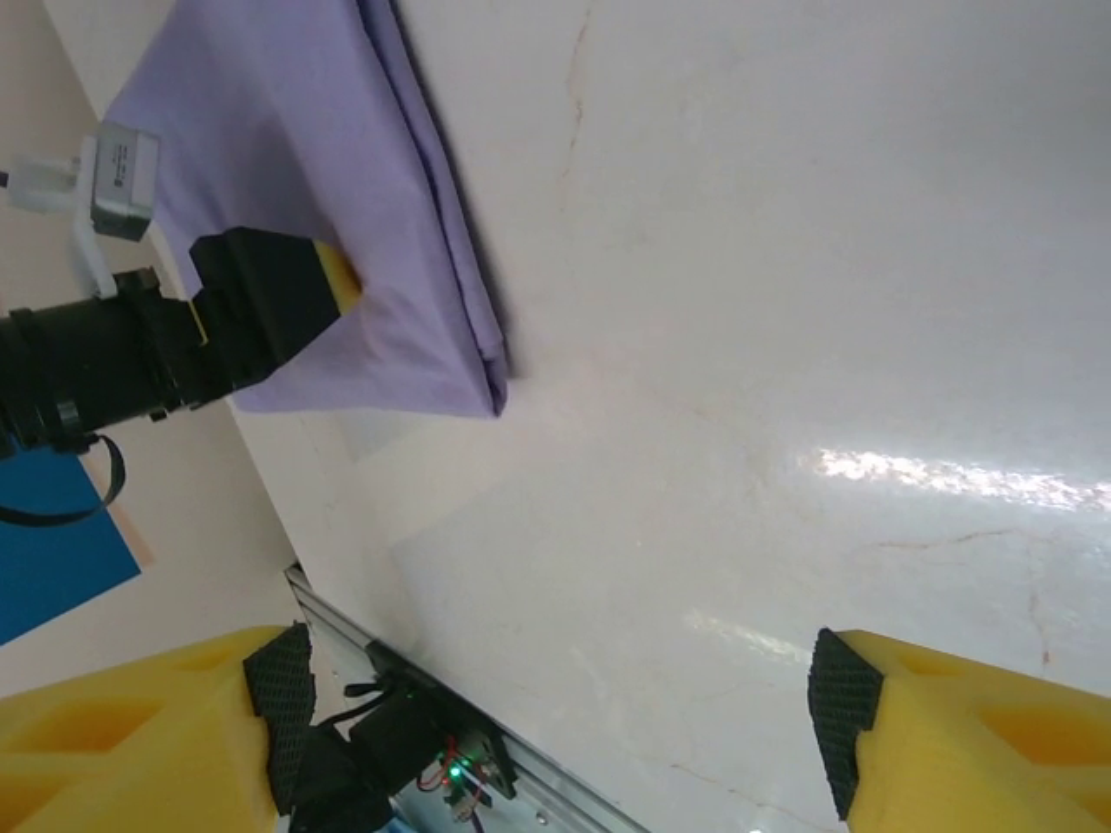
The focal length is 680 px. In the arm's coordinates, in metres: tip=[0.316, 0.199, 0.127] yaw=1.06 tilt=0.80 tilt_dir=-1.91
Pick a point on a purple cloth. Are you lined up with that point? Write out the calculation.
Purple cloth: at (287, 111)
Going straight down, the gripper lands at: (904, 372)
Offset right in the picture: about -0.275 m
Offset up in the picture: about 0.027 m
Picture right, in the arm's axes = (cos(yaw), sin(yaw)) = (cos(1.06), sin(1.06)) = (0.489, 0.872)
Picture up, in the arm's axes = (-sin(yaw), cos(yaw)) = (-0.872, 0.489)
Move = offset right * picture right + offset up * picture up = -0.275 * (0.489, 0.872) + 0.027 * (-0.872, 0.489) = (-0.158, -0.227) m
Goal = tip + move = (0.316, 0.199) + (-0.158, -0.227) = (0.158, -0.028) m
Distance to move = sqrt((-0.158)^2 + (-0.227)^2) = 0.277 m
Lined up (within 0.02 m)? 0.277 >= 0.02, so no
